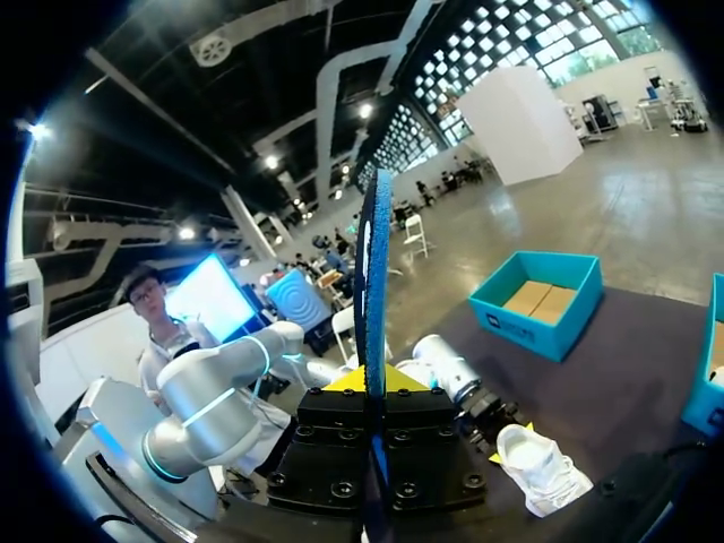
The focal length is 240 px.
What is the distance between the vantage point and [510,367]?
57.3cm

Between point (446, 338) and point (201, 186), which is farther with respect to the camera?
point (201, 186)

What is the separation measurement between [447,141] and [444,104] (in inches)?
52.93

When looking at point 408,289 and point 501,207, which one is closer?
point 408,289

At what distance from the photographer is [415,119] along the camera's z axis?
6521 millimetres

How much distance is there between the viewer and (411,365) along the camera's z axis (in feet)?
1.78

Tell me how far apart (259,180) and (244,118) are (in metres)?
2.39

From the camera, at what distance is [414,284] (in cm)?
372.8

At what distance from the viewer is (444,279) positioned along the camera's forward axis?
3250mm

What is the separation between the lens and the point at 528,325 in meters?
0.52

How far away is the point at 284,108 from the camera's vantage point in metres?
4.24

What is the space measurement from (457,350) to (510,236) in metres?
2.93

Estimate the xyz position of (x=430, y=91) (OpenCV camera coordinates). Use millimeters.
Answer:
(1597, -5694, 5474)

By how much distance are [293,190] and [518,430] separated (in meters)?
7.91

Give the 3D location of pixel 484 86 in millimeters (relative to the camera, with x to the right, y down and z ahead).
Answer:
(2516, -4515, 3821)

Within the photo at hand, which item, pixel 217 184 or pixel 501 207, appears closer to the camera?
pixel 501 207

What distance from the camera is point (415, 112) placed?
20.959 feet
